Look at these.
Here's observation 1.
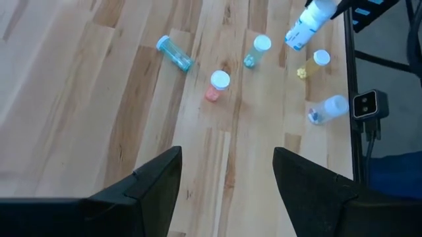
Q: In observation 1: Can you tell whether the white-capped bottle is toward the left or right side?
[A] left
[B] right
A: B
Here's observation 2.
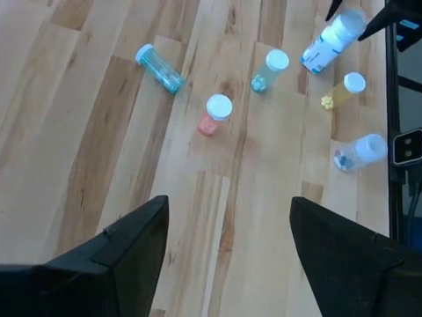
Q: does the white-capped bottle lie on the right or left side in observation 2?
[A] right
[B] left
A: A
